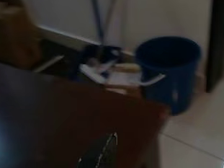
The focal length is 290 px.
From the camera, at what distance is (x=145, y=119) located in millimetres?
308

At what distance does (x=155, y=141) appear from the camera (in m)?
0.299

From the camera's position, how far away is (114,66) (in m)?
1.350

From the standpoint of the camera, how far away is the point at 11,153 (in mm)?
307

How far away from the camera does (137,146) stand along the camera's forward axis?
0.282 m

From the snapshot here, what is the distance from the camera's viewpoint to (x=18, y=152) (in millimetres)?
305
